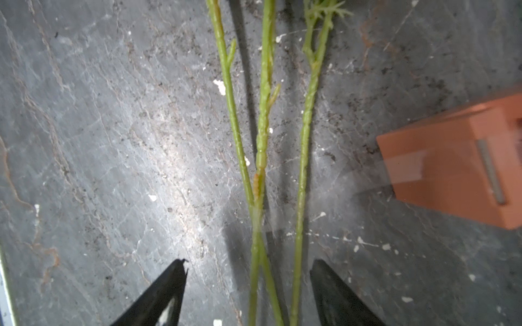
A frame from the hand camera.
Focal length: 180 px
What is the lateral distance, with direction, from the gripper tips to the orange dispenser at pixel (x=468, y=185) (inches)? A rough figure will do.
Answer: 3 right
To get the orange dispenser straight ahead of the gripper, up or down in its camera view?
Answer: up
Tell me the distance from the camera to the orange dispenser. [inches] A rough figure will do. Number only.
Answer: 3
